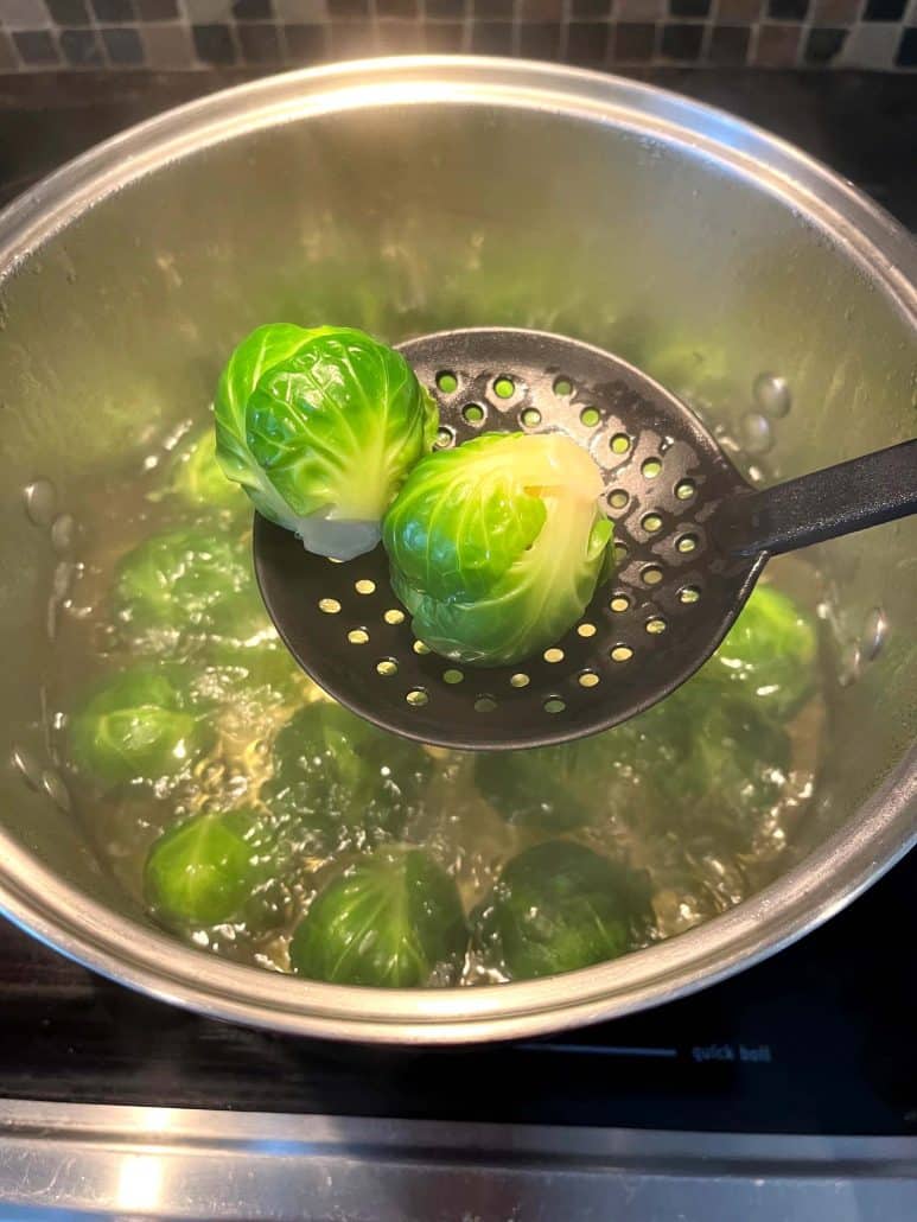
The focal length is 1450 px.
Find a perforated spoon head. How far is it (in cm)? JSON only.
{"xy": [618, 618], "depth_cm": 25.3}
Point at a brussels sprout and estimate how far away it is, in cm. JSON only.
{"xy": [320, 432], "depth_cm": 24.3}
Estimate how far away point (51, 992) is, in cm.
25.2
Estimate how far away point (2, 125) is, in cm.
33.2
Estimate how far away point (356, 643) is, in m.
0.25
